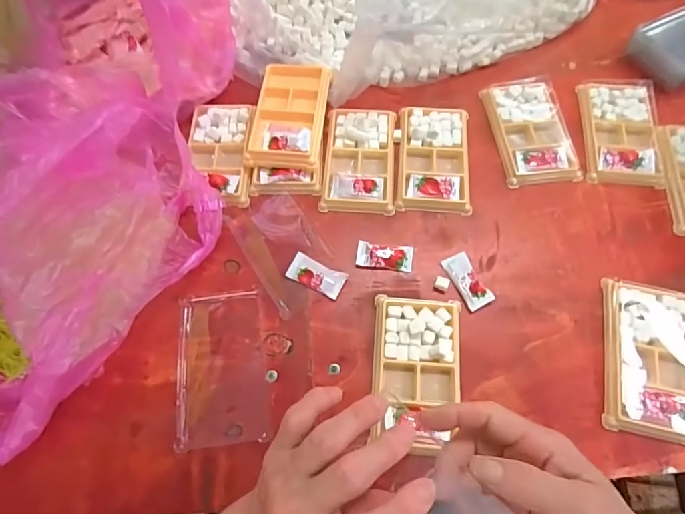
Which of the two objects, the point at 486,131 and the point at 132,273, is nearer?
the point at 132,273

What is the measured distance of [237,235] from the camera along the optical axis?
0.450 m

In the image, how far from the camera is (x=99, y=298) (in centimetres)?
38.2

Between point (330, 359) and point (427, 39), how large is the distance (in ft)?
1.364

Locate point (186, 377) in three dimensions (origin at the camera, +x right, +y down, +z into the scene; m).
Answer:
(-0.143, 0.111, 0.397)

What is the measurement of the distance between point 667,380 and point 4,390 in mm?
590

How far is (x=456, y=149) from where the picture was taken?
483 mm

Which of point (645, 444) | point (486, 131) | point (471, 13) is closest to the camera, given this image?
point (645, 444)

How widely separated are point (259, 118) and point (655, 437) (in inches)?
19.36

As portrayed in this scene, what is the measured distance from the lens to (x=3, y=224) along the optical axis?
36.7 centimetres

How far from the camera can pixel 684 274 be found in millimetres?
427

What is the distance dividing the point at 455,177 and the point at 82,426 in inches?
17.02

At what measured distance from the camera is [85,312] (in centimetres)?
37.0

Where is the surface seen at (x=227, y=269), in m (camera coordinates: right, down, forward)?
(-0.119, 0.013, 0.446)

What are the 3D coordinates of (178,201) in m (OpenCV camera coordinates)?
(-0.176, -0.060, 0.463)

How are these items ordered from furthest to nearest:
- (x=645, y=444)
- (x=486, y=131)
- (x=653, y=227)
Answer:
(x=486, y=131) > (x=653, y=227) > (x=645, y=444)

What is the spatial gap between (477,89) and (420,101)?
0.072 metres

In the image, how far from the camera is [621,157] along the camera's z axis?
472 millimetres

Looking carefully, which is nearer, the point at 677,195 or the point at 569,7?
the point at 677,195

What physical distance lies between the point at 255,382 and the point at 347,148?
0.273 meters

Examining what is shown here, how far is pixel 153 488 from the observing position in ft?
1.189

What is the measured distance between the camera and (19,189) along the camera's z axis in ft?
1.203

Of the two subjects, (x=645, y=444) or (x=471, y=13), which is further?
(x=471, y=13)
